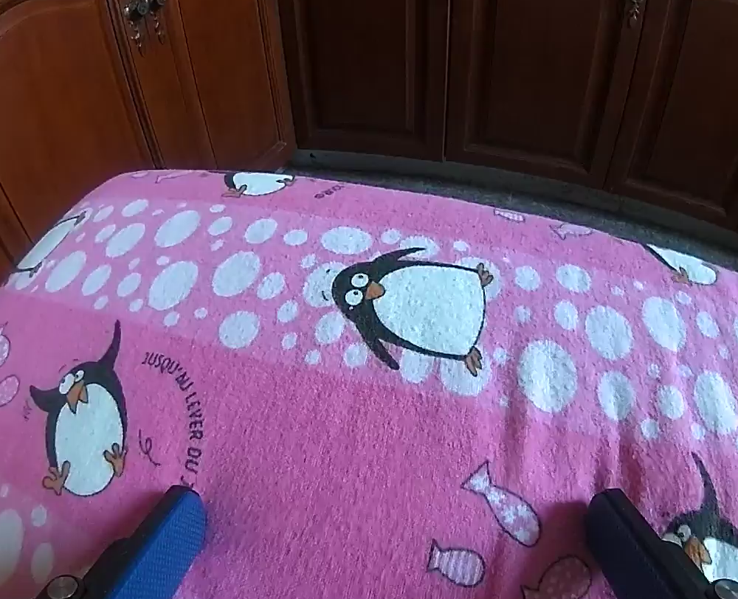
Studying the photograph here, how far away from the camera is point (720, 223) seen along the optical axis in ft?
2.980

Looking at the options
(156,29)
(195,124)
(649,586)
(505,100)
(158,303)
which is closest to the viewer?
(649,586)

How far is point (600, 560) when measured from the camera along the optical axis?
8.0 centimetres

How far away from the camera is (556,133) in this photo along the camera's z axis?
94.3 cm

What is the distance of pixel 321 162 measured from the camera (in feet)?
3.908

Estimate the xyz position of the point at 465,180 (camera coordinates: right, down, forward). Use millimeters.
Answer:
(236, -305, 1106)

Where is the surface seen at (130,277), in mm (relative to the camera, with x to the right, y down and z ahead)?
(-86, -11, 149)

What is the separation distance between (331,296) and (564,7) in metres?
0.938

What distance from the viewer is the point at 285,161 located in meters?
1.171

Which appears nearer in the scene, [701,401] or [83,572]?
[83,572]

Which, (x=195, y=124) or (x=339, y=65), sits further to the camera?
(x=339, y=65)

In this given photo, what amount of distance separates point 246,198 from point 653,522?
18.0cm

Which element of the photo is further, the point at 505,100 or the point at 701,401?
the point at 505,100

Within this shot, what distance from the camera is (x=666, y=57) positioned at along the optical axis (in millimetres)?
709

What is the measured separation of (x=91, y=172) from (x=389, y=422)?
65.9 centimetres

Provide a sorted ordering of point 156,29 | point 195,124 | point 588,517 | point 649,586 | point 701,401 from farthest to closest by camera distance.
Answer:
point 195,124 > point 156,29 > point 701,401 > point 588,517 > point 649,586

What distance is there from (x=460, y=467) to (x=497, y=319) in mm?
50

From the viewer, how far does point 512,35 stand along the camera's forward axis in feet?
2.676

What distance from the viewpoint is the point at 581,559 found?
0.083 m

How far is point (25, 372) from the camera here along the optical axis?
0.120m

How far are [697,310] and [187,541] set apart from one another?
177mm

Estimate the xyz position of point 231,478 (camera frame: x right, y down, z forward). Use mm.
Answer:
(-34, 42, 99)

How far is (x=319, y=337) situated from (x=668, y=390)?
10.5cm
